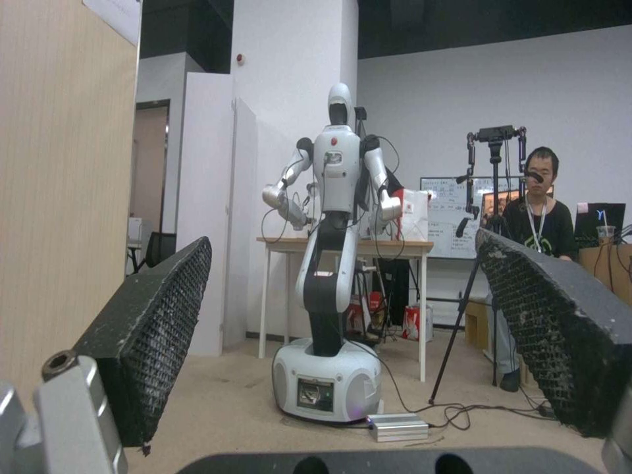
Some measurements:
| the point at <251, 218> distance to camera | 2.89 meters |
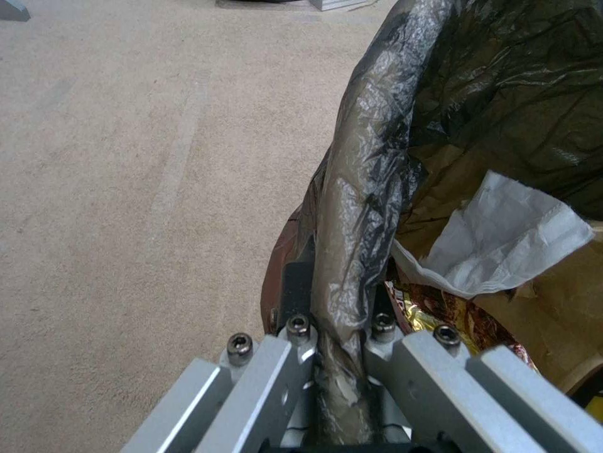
| the point at <151, 346> distance to camera | 0.49 meters |
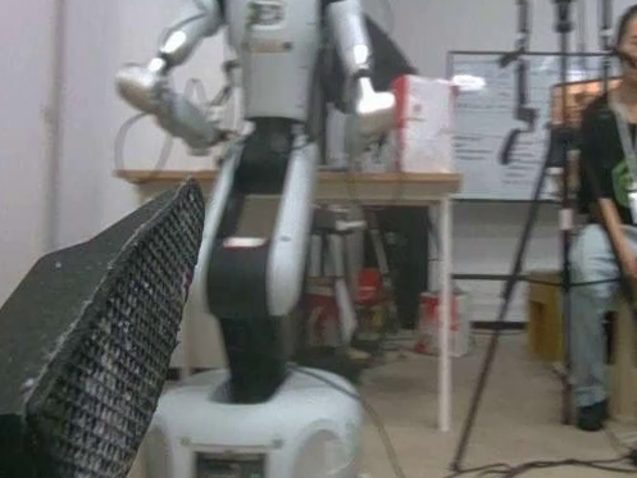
| the point at <540, 21> distance to camera | 3.98 meters |
